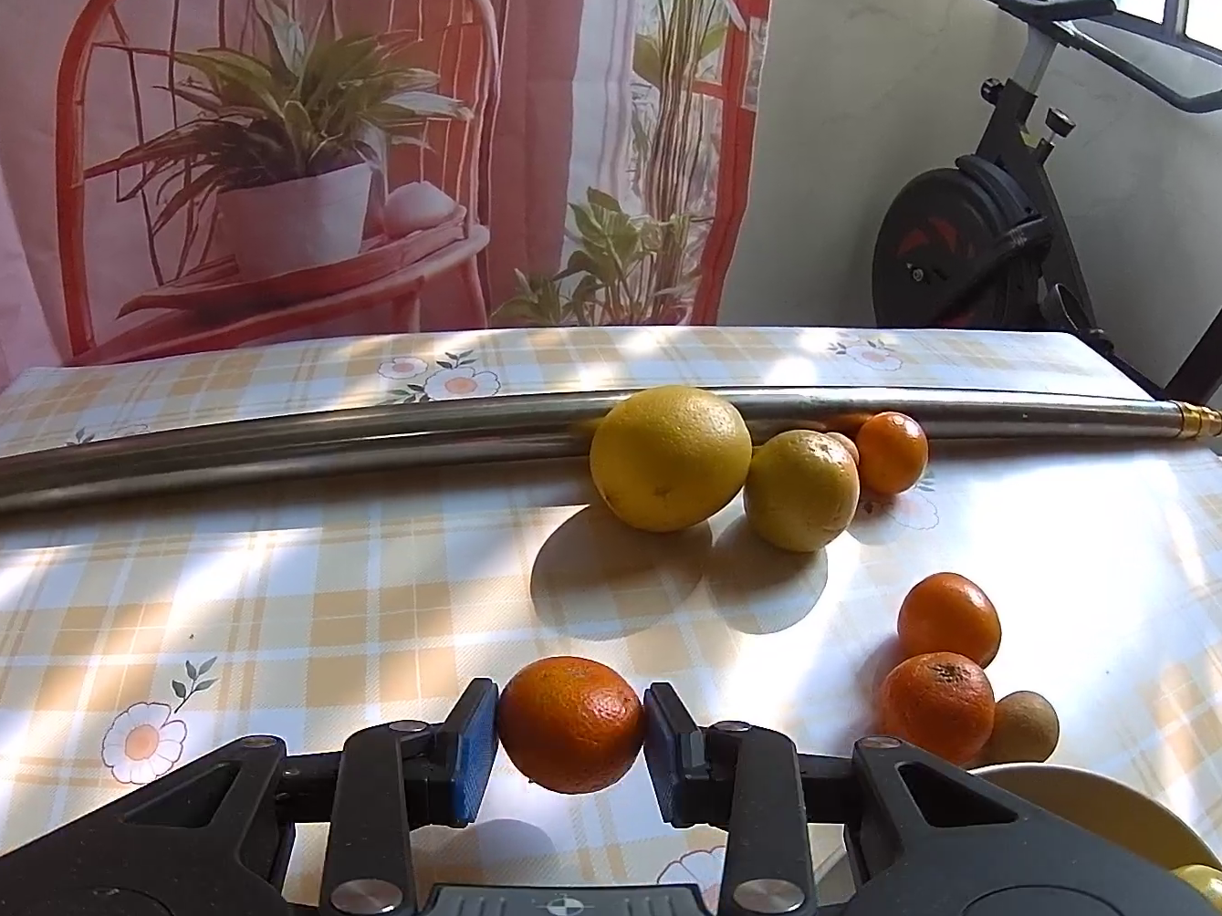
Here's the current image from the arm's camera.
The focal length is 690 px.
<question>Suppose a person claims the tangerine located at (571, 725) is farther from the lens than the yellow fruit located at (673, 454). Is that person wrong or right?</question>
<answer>wrong</answer>
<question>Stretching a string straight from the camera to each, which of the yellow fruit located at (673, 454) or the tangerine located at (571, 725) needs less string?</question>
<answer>the tangerine</answer>
